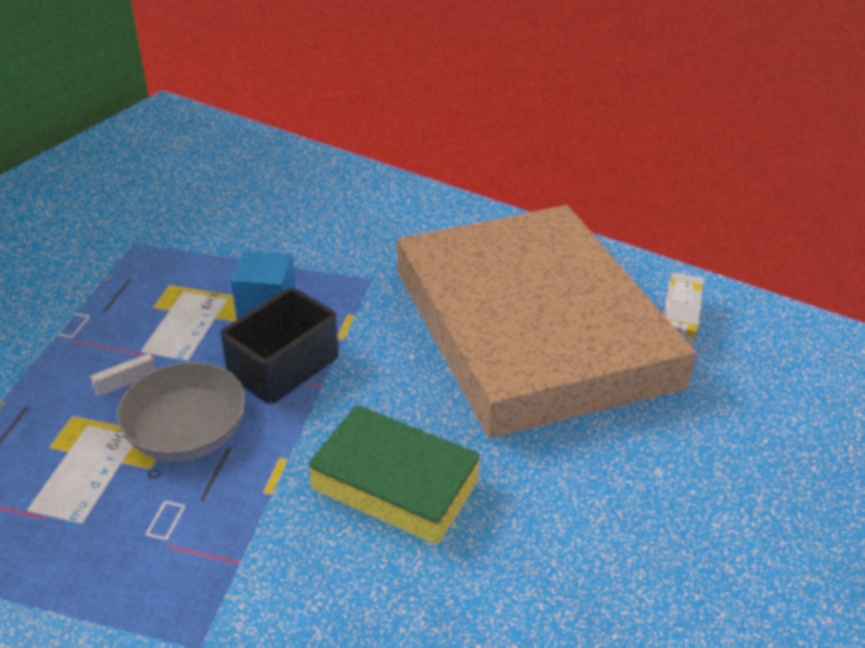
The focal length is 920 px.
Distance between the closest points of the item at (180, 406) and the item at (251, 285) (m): 0.085
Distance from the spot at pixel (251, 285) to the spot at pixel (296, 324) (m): 0.054
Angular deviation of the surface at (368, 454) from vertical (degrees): 90
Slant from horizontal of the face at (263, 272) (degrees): 0
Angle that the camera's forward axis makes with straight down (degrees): 50
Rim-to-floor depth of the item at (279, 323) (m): 0.042
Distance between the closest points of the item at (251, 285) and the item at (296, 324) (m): 0.008
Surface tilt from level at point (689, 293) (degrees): 0
